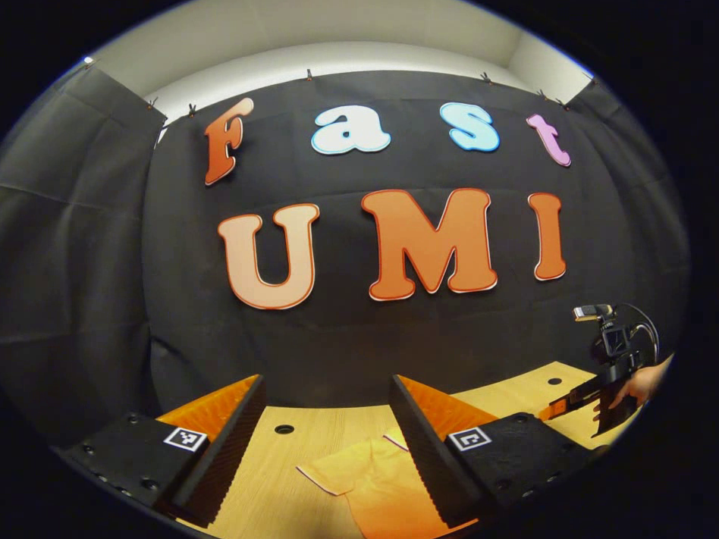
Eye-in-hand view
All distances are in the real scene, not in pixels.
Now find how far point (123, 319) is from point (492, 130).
Just about 135.5 cm.
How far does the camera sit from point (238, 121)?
That's 61.7 cm.
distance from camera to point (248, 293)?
Somewhere near 62.9 cm.
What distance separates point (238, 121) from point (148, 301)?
About 75.9 cm apart.
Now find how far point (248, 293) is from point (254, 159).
46.6 cm or so.
